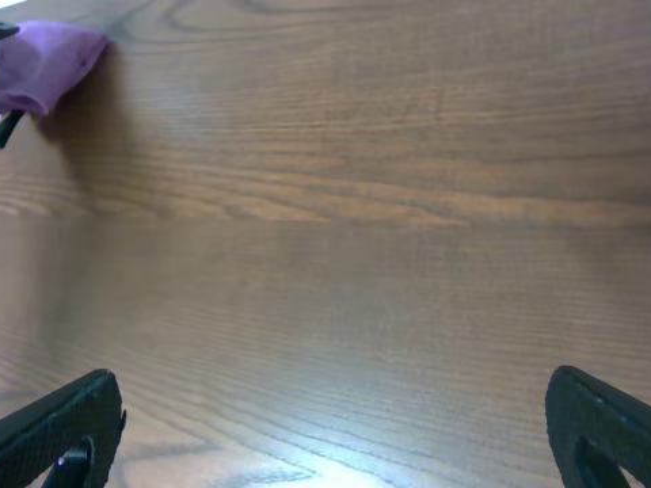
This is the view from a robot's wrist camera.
depth to point (106, 95): 50.8 cm
lens-to-point (293, 72) distance: 40.3 cm
point (384, 433) distance from lens: 28.5 cm
point (156, 412) z-depth: 35.9 cm
3D dist point (307, 355) to point (240, 168): 17.8 cm
